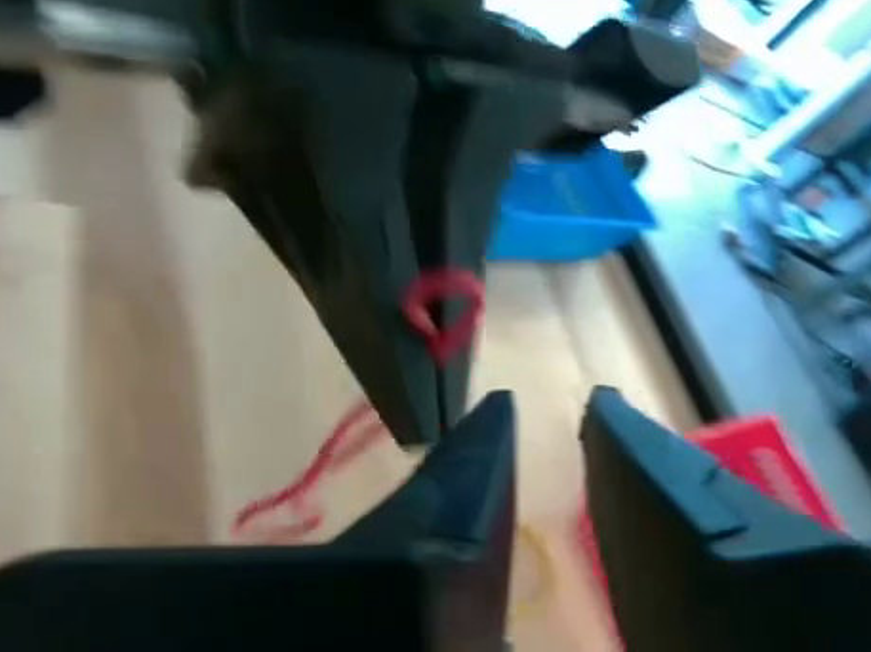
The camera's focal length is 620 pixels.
**The blue basket at [572, 185] — how far ahead of the fingertips along the approach axis?**
38.7 cm forward.

**Relative to where the hand is now, is the blue basket at [572, 185] left or right?**
The blue basket at [572, 185]? right.

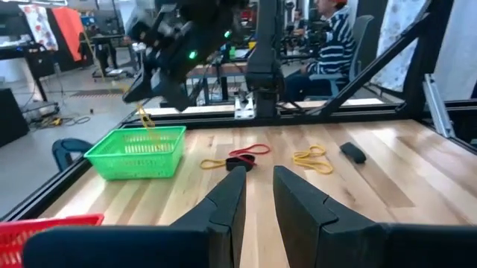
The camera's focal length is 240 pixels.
**The green basket at [128, 156] — how far ahead of the fingertips along the approach axis?**
26.3 cm forward.

**Relative to where the hand is now, is the green basket at [128, 156] left or right?**
The green basket at [128, 156]? left.

